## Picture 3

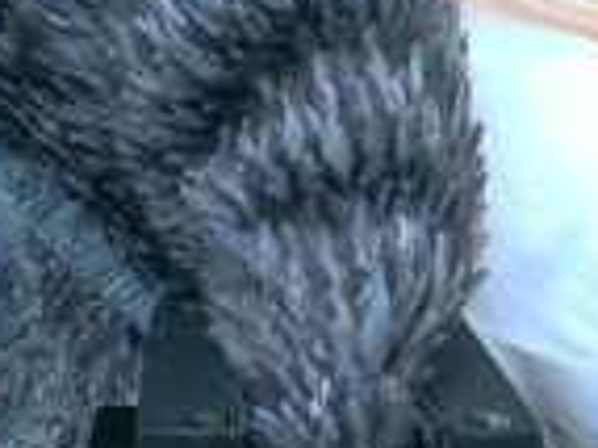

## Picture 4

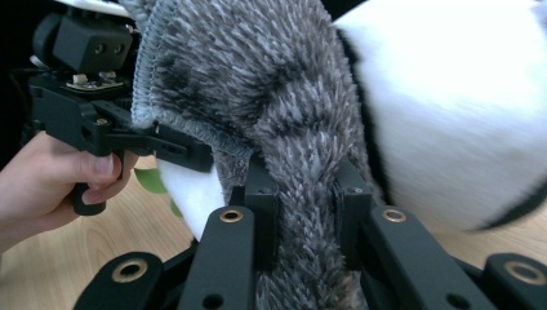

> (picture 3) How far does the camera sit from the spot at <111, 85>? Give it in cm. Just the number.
8.8
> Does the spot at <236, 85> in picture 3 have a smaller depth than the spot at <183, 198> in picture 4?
yes
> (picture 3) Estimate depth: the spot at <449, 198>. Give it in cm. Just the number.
8.6
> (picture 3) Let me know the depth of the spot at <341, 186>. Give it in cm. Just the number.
8.4
